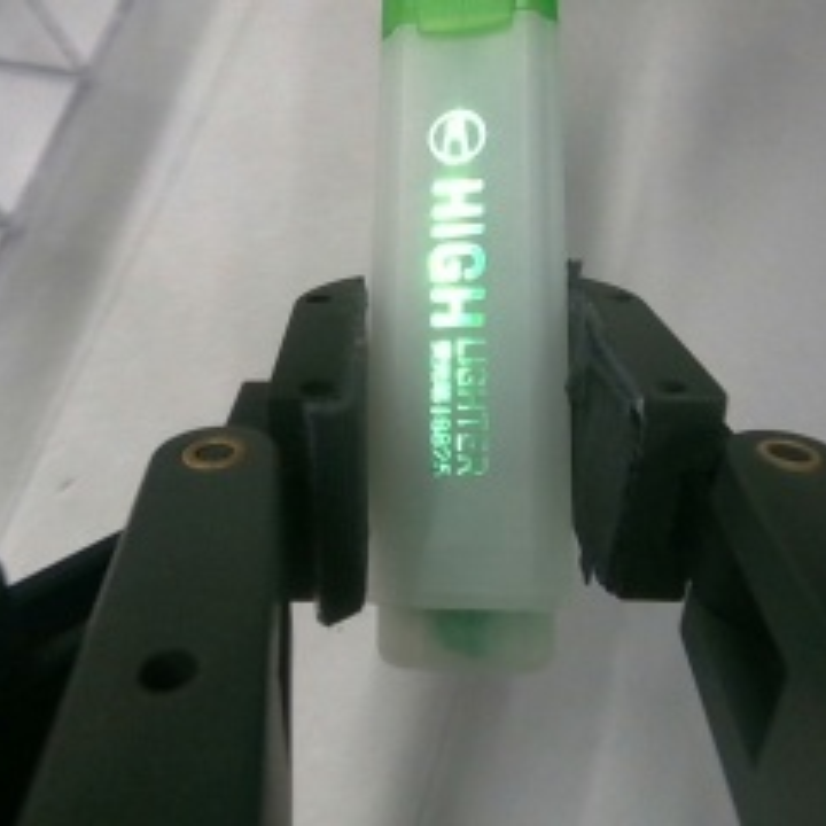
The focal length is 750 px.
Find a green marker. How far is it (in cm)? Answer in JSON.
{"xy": [473, 576], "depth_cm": 7.4}
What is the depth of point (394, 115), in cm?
8.7
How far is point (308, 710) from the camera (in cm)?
12.2
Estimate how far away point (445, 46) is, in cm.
8.7
